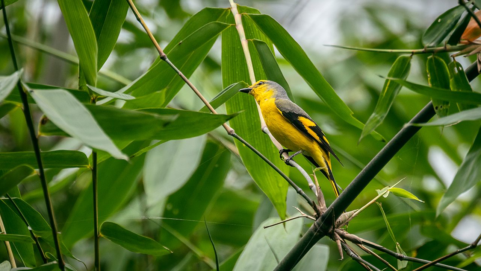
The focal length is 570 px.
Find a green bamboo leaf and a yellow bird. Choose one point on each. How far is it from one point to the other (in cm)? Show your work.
Green bamboo leaf: pixel (250, 113), depth: about 56.4 cm
Yellow bird: pixel (293, 127), depth: about 58.3 cm
Offset in the image plane: about 4.6 cm
Depth offset = 58.3 - 56.4 = 1.9 cm
Distance = sqrt(offset in the image plane^2 + depth offset^2) = sqrt(4.6^2 + 1.9^2) = 5.0 cm
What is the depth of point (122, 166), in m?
0.652
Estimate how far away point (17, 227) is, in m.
0.498
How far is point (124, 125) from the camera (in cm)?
36.6
